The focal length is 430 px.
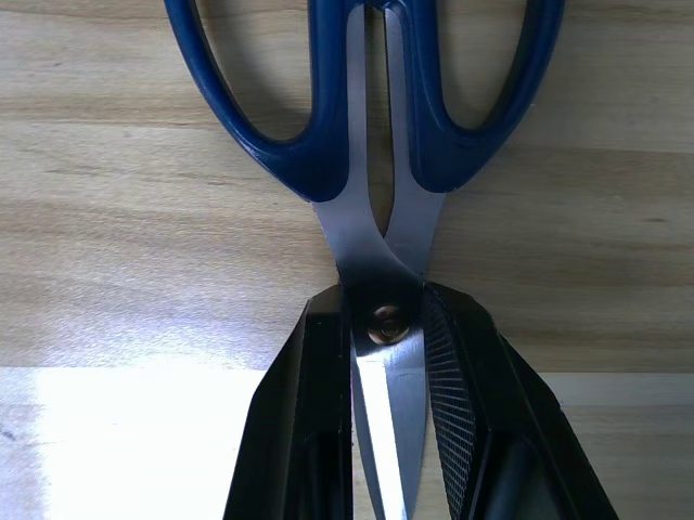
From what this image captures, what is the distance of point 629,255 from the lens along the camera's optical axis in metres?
0.114

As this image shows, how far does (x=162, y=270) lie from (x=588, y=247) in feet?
0.367

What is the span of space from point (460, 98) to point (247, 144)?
50 mm

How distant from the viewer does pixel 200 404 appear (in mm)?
118

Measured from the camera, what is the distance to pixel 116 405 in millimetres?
117

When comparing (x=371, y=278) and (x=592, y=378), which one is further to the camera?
(x=592, y=378)

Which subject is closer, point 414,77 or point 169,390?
point 414,77

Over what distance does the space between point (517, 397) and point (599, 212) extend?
7.1cm

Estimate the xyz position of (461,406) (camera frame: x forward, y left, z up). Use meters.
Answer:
(0.068, -0.019, -0.023)

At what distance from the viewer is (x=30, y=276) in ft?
0.354

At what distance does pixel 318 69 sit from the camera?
0.289 feet

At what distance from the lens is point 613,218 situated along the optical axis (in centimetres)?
11.2

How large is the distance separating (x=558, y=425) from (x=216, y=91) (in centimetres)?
8.8

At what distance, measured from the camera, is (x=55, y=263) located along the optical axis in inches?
4.23

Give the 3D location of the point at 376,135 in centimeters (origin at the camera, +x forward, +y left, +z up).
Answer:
(9.5, -0.7, 2.8)

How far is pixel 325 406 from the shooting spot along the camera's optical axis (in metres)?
0.063

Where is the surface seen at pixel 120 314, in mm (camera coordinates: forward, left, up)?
(111, 58, -14)

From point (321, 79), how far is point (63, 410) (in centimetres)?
11.2

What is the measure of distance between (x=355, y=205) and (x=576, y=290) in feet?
0.221

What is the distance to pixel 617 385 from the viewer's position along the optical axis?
121 mm
